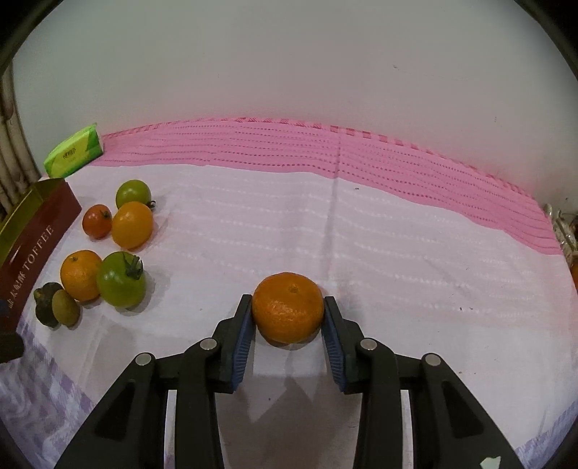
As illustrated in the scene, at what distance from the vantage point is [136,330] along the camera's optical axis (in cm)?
11.1

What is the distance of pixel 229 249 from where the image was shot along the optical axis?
6.09 inches

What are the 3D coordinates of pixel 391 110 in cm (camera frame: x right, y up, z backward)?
(15.6, 20.2, -26.3)

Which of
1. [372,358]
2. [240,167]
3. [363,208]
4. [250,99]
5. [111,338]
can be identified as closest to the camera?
[372,358]

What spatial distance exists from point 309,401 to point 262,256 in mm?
97

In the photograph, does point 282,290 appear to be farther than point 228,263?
No

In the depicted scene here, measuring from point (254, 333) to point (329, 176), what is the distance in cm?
16.6

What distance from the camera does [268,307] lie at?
101 millimetres

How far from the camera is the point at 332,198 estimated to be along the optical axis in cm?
19.3

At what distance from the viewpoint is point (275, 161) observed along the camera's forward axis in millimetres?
231

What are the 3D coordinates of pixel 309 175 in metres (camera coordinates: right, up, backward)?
(0.023, 0.070, -0.216)

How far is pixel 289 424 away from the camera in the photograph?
8.5 cm

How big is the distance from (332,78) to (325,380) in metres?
0.349

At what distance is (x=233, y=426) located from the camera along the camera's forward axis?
0.082 m

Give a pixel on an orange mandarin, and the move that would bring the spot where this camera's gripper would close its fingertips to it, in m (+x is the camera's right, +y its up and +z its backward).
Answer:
[287,307], offset (-0.001, 0.008, 0.030)

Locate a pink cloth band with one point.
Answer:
[325,144]

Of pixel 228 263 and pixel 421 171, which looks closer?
pixel 228 263

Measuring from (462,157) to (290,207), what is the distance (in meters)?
0.335

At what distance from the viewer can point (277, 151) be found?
0.247 metres
